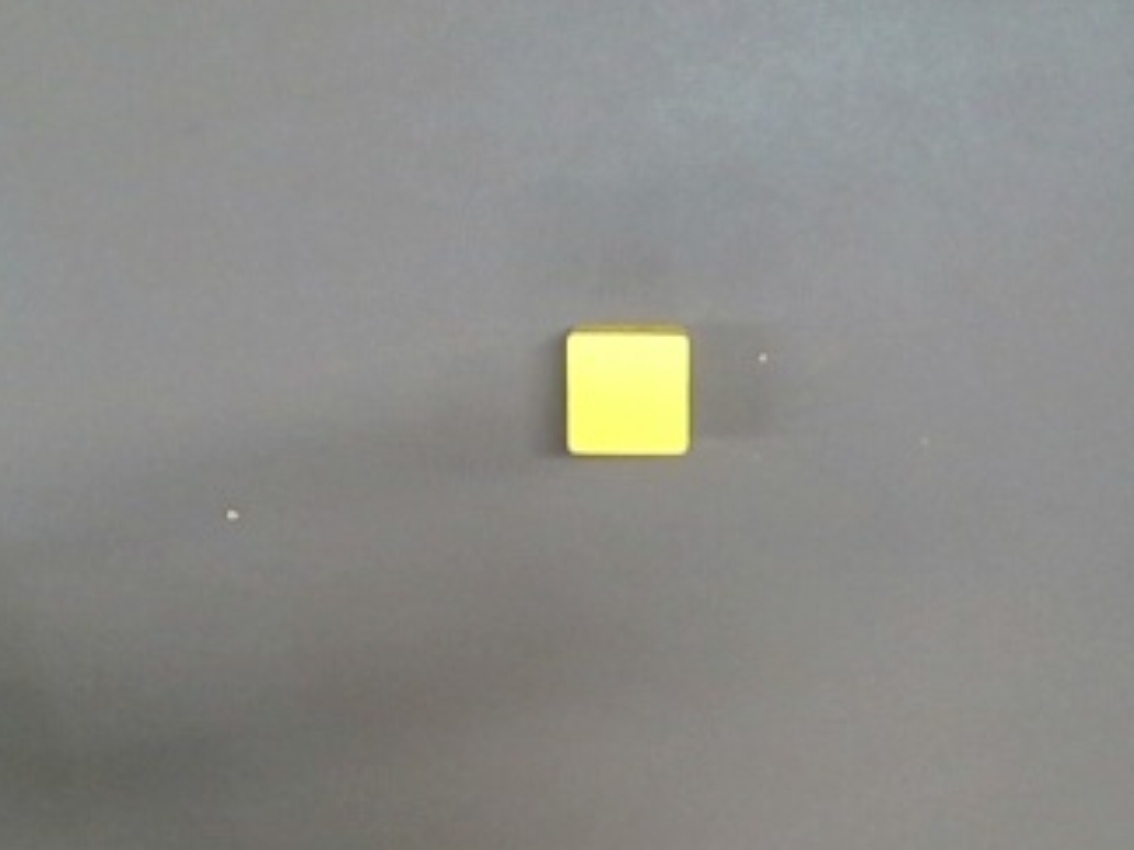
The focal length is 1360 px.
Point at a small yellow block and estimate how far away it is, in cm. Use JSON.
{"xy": [624, 369], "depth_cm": 54.8}
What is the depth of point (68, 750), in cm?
63.8
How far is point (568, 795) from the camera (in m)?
0.64
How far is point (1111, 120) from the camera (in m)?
0.57
